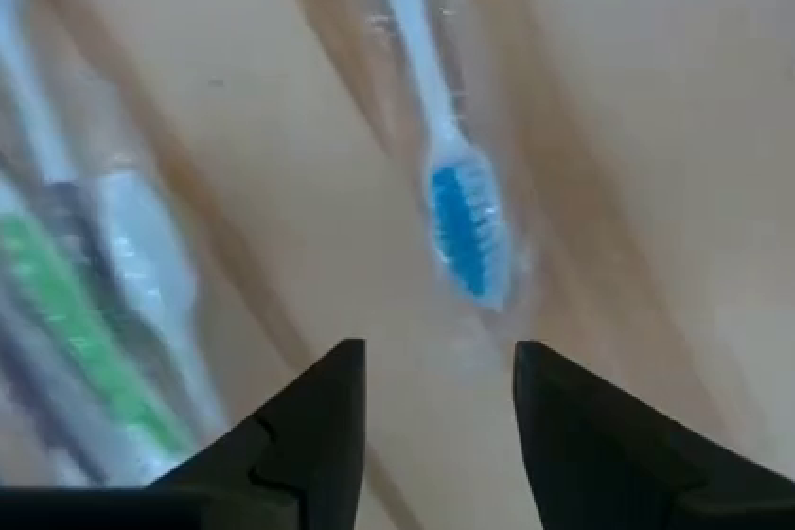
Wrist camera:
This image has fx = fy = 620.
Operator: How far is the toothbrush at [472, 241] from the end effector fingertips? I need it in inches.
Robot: Around 1.0 inches
